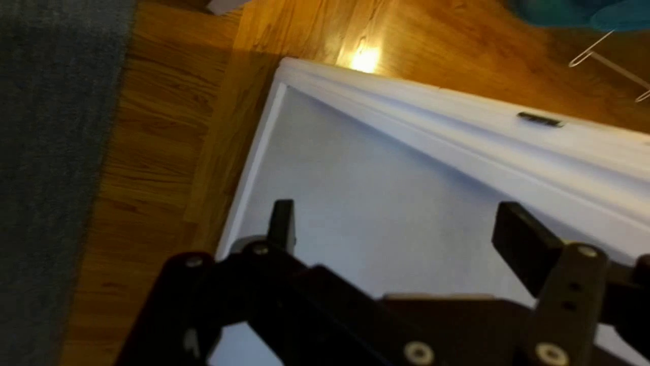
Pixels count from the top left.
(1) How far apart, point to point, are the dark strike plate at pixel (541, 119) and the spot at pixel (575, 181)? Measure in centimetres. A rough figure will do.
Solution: They're about 8 centimetres apart.
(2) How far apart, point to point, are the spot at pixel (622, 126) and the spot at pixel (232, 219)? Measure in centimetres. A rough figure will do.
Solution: They're about 187 centimetres apart.
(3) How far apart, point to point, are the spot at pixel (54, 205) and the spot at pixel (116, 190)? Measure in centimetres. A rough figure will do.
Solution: They're about 16 centimetres apart.
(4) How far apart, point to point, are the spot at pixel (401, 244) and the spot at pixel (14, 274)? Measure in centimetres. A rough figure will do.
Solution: They're about 118 centimetres apart.
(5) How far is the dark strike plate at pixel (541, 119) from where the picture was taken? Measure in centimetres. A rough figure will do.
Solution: That's 33 centimetres.
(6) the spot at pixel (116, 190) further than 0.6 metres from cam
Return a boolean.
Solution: True
